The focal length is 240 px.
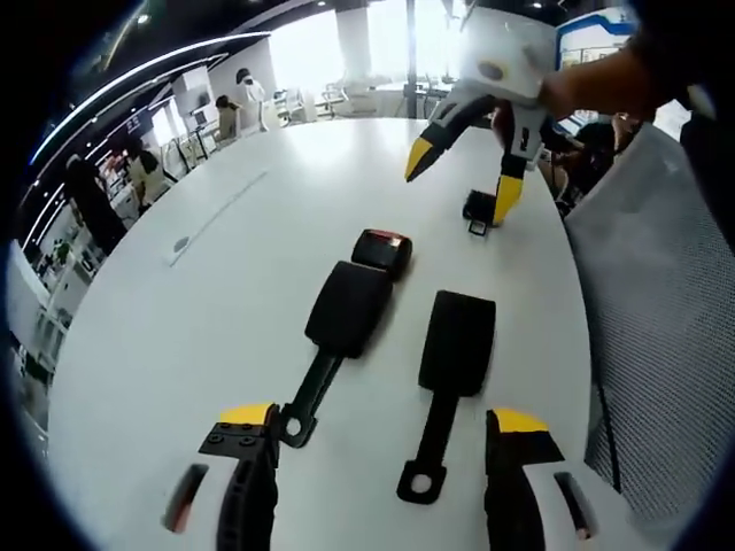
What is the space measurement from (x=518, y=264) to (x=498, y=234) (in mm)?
50

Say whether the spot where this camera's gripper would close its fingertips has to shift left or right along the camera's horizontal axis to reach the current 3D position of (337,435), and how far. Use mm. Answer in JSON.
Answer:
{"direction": "left", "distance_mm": 31}

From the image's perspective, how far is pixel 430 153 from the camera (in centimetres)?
20.8

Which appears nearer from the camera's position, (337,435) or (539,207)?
(337,435)

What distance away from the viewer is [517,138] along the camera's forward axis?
164mm

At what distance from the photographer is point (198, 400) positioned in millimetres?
155

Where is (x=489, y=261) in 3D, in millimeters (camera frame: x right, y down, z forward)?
(117, -33, 234)

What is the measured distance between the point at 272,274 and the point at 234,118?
2.82 metres

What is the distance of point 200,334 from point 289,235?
0.520 feet

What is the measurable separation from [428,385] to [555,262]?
0.697 ft

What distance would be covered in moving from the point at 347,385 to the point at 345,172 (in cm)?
35.0

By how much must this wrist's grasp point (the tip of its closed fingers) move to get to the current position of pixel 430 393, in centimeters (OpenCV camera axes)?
(3.4, 1.4, 4.6)

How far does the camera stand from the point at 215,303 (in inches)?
8.79

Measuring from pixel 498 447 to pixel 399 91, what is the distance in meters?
2.28

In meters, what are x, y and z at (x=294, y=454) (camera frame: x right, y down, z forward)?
(-0.058, 0.112, 0.134)

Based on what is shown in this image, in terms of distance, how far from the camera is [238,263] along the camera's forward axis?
0.26 m

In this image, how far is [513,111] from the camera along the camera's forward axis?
15.7 centimetres

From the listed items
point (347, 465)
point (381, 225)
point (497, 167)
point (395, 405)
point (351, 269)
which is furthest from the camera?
point (497, 167)

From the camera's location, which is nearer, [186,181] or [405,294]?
[405,294]

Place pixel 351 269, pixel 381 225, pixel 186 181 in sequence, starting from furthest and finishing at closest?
pixel 186 181
pixel 381 225
pixel 351 269

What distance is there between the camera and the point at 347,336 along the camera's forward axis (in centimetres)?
17.7

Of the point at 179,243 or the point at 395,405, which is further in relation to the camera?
the point at 179,243

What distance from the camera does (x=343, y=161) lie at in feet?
1.37

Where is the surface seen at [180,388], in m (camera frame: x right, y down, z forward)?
(-0.187, 0.091, 0.161)

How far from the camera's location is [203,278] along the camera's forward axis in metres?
0.25

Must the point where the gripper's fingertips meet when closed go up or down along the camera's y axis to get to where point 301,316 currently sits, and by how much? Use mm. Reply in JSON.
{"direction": "up", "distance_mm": 37}

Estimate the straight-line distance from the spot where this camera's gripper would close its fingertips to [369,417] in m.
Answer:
0.05
